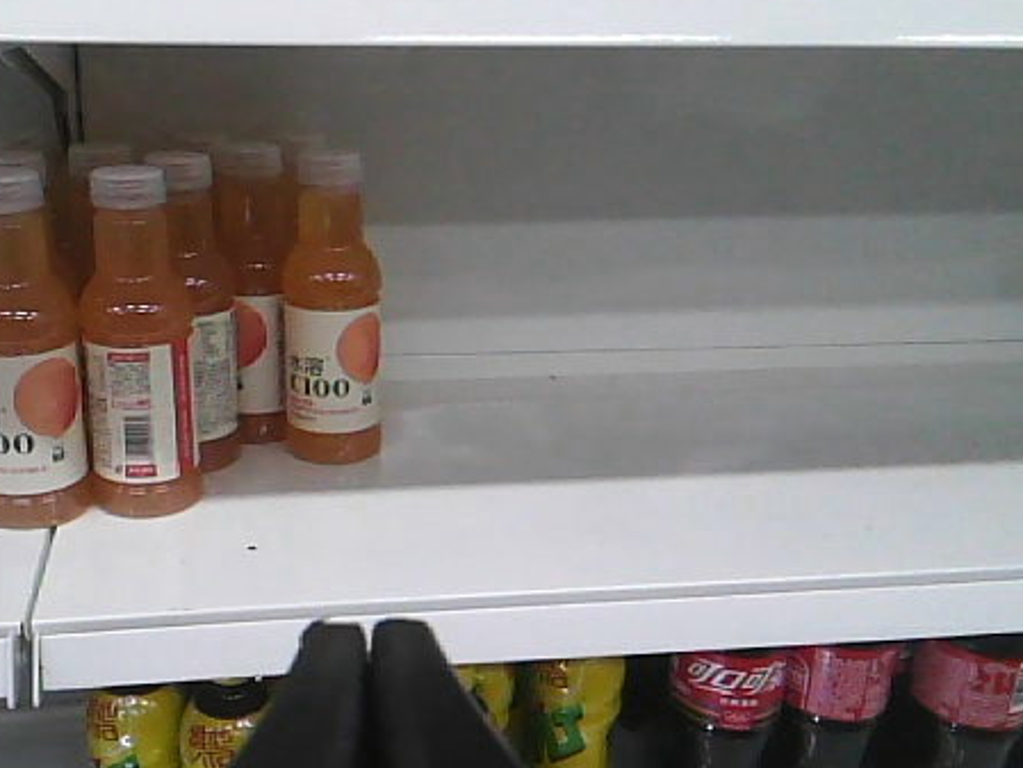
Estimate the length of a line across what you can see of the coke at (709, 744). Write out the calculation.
Actual size ≈ 6.4 cm
Endpoints: (671, 742), (764, 747)
Size in pixels = sqrt((764 - 671)^2 + (747 - 742)^2) = 93 px
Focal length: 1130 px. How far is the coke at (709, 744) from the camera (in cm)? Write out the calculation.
Distance = focal length * actual size / size in pixels = 1130 * 6.4 / 93 = 77.8 cm
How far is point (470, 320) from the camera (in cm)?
89.0
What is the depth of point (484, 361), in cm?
89.8
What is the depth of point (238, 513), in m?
0.668
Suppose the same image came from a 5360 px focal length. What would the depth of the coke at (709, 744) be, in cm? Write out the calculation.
Distance = focal length * actual size / size in pixels = 5360 * 6.4 / 93 = 368.9 cm
